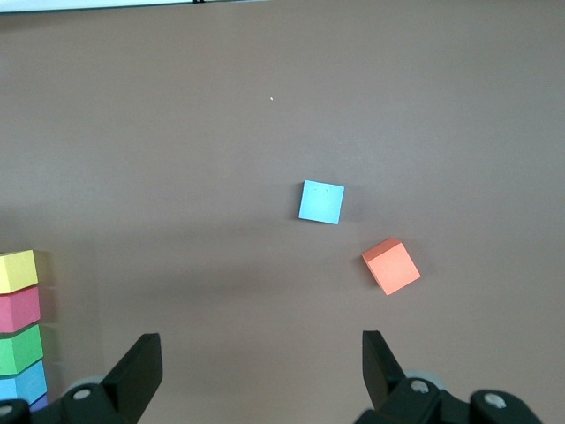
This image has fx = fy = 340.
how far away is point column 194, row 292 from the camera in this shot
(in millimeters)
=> 597
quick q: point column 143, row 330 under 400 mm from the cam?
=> No.
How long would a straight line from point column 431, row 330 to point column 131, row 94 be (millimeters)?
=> 657
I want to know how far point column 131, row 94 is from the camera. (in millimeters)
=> 577
